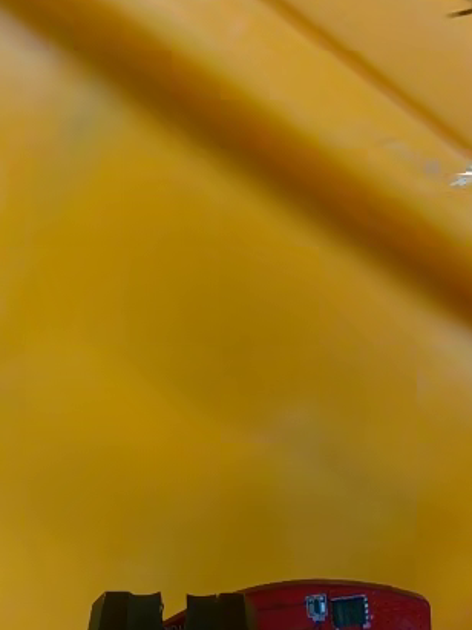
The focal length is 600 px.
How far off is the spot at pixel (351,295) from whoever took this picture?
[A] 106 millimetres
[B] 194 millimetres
B

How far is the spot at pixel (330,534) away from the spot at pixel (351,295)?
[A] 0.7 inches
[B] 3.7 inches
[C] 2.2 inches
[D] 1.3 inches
B

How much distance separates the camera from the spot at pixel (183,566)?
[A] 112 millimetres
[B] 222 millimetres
B

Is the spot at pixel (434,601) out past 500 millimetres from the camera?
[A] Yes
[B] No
B

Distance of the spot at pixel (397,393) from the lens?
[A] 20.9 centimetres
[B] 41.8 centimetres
A

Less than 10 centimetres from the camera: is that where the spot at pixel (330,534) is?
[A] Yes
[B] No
B

